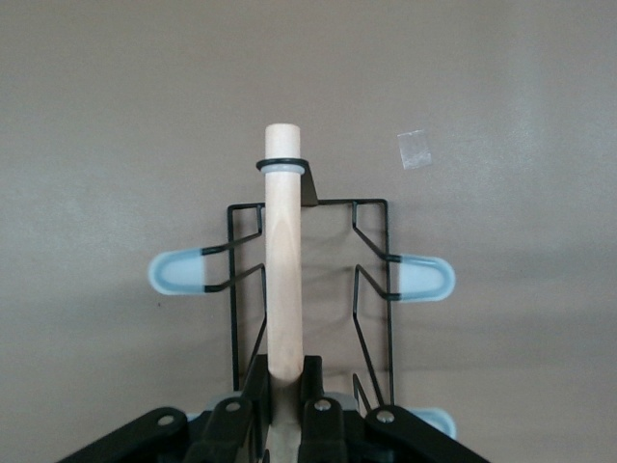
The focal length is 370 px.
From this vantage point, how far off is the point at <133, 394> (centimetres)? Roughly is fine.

32 centimetres

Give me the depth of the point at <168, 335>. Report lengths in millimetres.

318 millimetres

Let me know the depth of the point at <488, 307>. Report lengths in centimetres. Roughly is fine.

31 centimetres

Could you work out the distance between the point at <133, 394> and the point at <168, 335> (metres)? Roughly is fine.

0.06 metres

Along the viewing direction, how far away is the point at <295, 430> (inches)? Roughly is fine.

5 inches

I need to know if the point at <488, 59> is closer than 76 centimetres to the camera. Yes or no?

Yes

